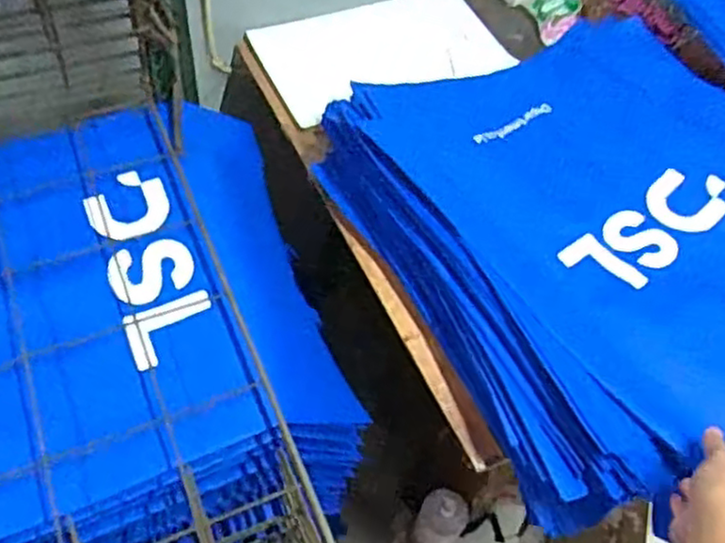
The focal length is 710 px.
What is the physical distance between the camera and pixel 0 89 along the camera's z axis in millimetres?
792

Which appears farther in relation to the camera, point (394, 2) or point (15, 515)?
point (394, 2)

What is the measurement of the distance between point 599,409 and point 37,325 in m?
0.55

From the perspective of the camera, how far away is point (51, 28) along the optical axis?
0.77 meters

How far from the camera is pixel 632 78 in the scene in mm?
970

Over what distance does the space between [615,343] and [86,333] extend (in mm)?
532

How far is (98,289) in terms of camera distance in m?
0.73

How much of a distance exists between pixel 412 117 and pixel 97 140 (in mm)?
384

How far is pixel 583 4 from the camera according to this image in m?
1.15

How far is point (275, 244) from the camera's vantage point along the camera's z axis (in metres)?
0.92

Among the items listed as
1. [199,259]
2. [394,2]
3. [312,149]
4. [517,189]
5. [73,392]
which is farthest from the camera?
[394,2]

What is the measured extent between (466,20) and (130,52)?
581mm

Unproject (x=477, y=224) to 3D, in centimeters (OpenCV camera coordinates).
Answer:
(13.2, -5.4, 81.1)

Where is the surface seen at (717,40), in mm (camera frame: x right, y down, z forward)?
(506, -329, 986)

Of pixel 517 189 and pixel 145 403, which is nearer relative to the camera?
pixel 145 403

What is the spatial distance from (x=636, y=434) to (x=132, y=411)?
1.511ft

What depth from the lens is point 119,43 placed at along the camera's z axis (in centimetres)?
80.9

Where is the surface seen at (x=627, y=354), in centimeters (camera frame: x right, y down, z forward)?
(27.0, 8.4, 71.9)

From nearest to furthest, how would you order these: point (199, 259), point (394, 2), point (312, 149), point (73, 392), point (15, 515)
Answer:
1. point (15, 515)
2. point (73, 392)
3. point (199, 259)
4. point (312, 149)
5. point (394, 2)

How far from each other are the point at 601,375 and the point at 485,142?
1.129 feet

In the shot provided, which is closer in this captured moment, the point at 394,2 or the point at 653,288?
the point at 653,288

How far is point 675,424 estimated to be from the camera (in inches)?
26.13

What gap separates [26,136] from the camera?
2.737 ft
